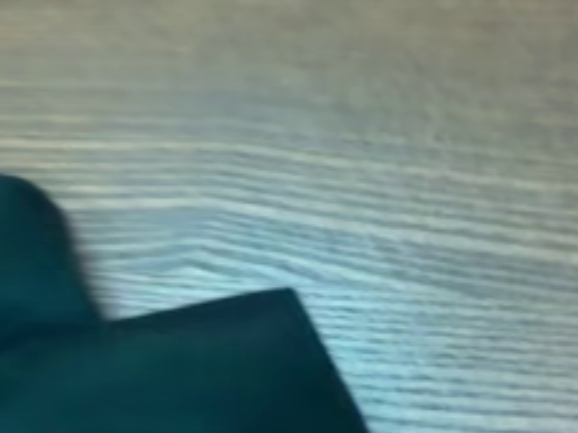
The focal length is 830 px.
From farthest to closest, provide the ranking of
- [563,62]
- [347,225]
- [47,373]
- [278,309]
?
[563,62]
[347,225]
[278,309]
[47,373]

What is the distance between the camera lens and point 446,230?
268 millimetres

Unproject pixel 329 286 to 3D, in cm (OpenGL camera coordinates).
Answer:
(1.2, -2.1, -26.1)

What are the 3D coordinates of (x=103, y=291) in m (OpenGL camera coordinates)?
(-0.059, -0.024, -0.257)

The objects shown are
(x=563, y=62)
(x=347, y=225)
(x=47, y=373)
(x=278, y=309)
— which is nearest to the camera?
(x=47, y=373)

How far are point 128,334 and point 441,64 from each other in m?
0.141

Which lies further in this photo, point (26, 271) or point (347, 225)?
point (347, 225)

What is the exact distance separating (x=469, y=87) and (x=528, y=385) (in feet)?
0.321

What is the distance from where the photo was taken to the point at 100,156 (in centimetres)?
27.1

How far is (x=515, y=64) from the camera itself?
287 millimetres

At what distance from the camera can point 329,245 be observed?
0.869 ft

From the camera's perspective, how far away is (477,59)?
0.941ft

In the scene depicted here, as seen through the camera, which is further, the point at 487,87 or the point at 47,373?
the point at 487,87

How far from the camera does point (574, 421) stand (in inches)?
9.91

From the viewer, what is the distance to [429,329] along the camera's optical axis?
25.8 centimetres

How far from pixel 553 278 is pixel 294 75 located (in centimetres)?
10.5

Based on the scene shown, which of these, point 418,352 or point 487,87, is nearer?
point 418,352

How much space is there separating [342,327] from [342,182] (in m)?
0.047

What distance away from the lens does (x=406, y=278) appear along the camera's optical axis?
0.862 ft

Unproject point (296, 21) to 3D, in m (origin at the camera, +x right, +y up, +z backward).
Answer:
(0.002, 0.068, -0.289)

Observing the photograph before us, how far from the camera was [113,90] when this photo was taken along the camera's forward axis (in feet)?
0.914

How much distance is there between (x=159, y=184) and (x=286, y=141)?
0.044 meters

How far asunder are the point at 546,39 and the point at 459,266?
0.286 feet
